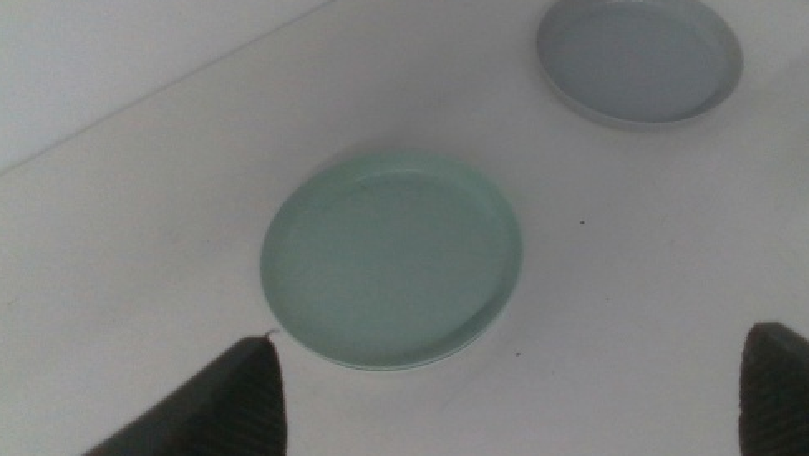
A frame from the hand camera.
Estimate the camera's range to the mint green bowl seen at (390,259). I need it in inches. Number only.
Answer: 22.5
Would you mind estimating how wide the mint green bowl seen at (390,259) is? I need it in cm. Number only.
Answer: 19.0
